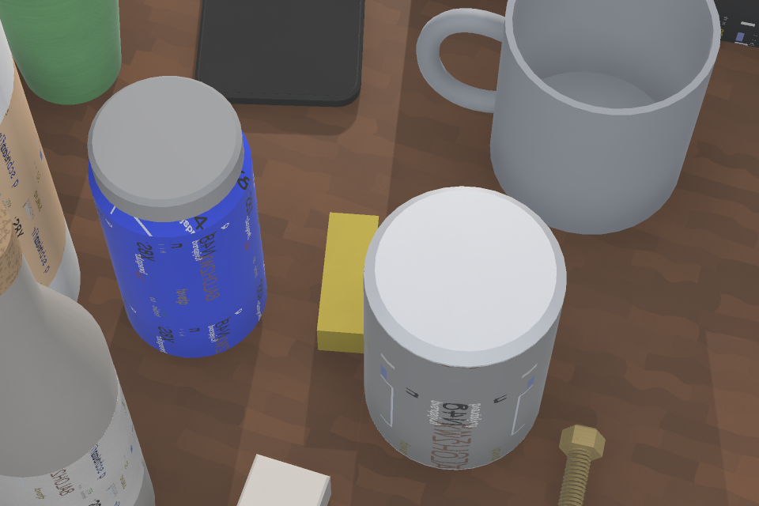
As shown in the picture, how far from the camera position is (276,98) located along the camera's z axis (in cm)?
77.1

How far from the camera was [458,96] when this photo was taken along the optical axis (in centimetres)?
74.7

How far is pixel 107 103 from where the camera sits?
62.1 cm

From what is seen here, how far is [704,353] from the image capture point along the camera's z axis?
2.359ft

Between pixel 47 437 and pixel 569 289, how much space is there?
0.268 meters

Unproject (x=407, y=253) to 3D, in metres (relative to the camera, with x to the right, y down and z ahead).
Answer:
(0.010, 0.000, 0.616)

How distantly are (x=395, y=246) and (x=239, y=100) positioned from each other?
18.3 centimetres

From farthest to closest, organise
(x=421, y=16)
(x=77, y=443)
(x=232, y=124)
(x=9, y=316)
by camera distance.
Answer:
(x=421, y=16) > (x=232, y=124) > (x=77, y=443) > (x=9, y=316)

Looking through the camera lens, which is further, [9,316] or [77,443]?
[77,443]

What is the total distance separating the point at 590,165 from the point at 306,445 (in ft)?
0.539

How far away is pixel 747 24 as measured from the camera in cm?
77.9

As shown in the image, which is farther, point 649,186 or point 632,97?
point 632,97

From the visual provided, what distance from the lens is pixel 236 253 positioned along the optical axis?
0.651 meters

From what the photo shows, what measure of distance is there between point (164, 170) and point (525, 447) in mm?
198

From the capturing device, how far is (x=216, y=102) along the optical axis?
621mm

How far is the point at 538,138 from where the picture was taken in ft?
2.282

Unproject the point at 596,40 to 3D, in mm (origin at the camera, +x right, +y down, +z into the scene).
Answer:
(97, -95, 760)
